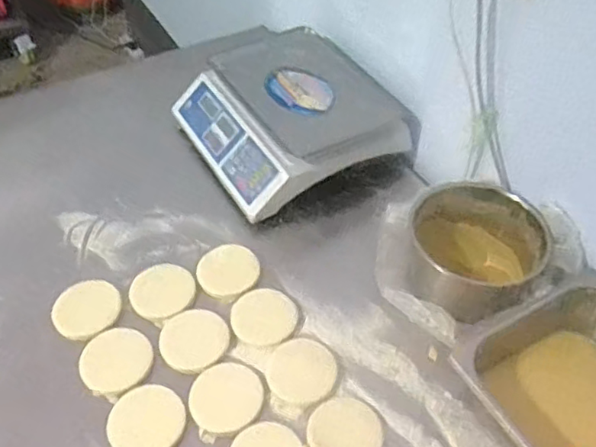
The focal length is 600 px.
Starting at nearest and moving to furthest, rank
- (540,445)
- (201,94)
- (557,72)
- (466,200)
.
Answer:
(540,445)
(557,72)
(466,200)
(201,94)

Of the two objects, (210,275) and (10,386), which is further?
(210,275)

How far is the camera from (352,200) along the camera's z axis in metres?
1.082

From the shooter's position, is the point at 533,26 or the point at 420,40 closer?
the point at 533,26

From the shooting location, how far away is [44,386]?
808 millimetres

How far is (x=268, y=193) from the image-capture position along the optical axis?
995mm

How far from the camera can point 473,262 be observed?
3.195 feet

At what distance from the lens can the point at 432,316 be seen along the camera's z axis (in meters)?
0.852

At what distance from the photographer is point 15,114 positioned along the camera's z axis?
4.121 ft

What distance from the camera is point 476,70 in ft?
2.823

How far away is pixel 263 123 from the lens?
3.463ft

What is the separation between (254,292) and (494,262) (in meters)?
0.380

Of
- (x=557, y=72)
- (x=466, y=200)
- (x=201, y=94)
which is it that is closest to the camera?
(x=557, y=72)

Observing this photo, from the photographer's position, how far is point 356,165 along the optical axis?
3.514ft

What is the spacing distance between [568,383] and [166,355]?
1.810ft

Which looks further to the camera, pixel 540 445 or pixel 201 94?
pixel 201 94

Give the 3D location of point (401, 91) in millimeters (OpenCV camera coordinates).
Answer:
(185, -237, 1085)

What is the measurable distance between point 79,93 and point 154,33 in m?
1.556

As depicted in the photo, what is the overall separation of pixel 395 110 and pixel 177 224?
0.427 meters

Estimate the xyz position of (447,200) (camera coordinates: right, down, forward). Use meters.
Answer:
(0.244, -0.038, 0.985)

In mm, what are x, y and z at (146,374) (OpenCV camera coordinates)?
(-208, 208, 828)

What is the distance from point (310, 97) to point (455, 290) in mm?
433

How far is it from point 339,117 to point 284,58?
22.0cm
